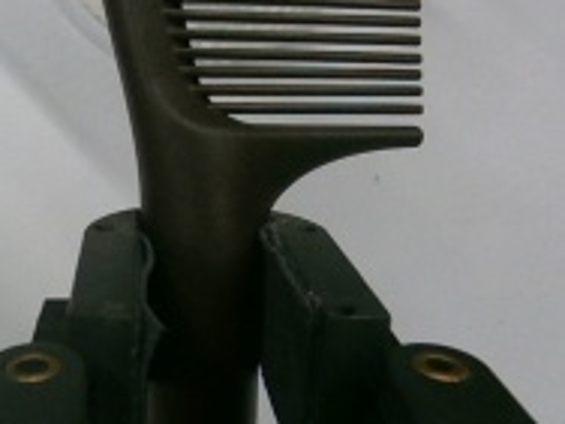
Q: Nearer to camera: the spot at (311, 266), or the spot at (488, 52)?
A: spot at (311, 266)
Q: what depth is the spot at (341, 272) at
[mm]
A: 83
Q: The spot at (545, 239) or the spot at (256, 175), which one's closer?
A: spot at (256, 175)
